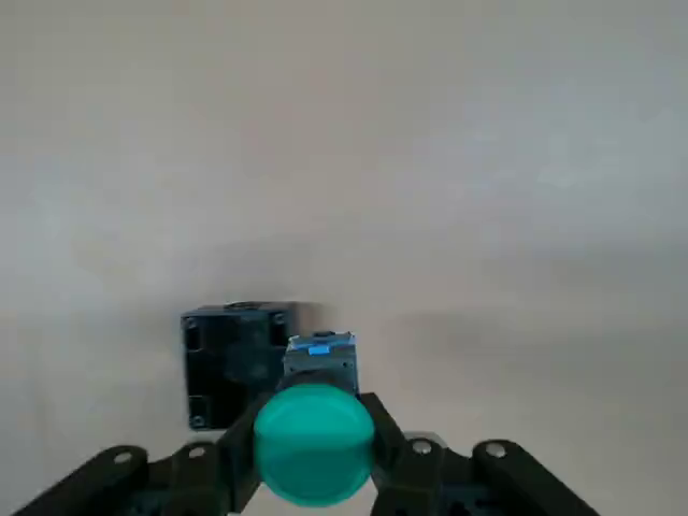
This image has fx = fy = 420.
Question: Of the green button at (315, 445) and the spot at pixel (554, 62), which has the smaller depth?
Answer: green button at (315, 445)

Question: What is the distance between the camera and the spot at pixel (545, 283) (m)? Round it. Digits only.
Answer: 0.28

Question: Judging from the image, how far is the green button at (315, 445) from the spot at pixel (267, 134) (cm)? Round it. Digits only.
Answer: 22

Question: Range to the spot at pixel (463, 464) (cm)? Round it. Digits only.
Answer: 10

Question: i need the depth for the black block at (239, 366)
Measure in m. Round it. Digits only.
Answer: 0.26

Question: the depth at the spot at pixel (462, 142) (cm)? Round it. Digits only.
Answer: 28

